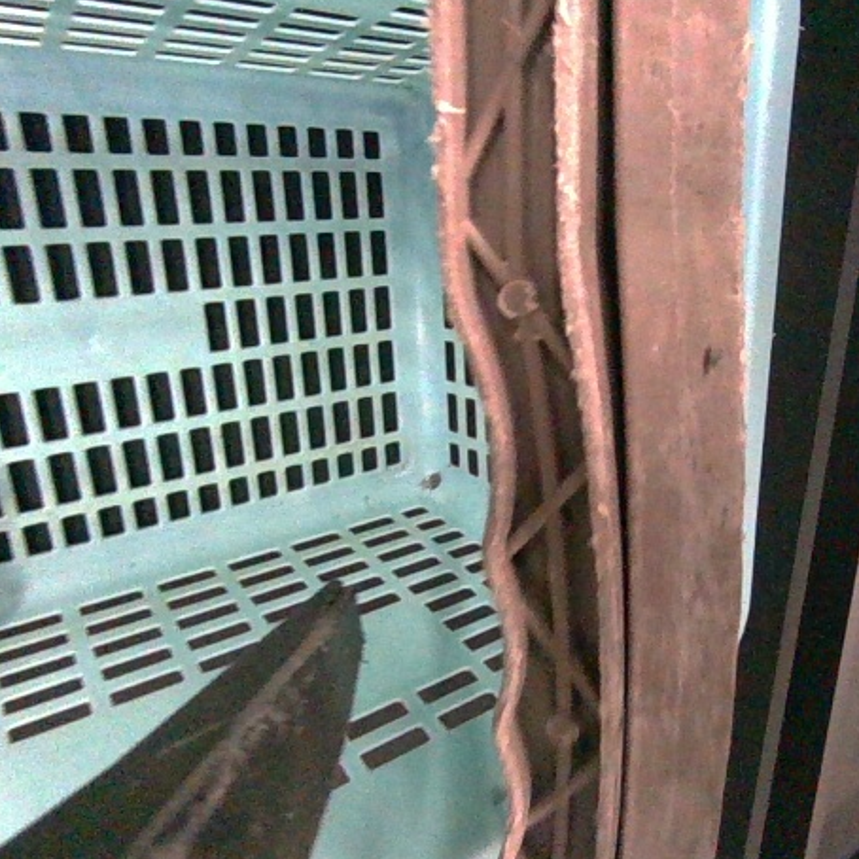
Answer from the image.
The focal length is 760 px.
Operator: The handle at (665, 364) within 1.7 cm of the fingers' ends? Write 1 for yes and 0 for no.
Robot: 0
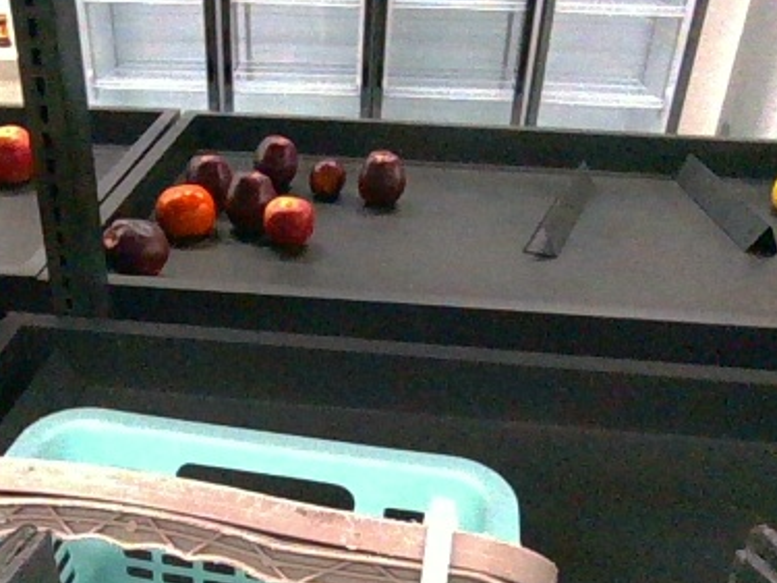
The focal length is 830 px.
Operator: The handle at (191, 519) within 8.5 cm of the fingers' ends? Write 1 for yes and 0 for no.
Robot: 0
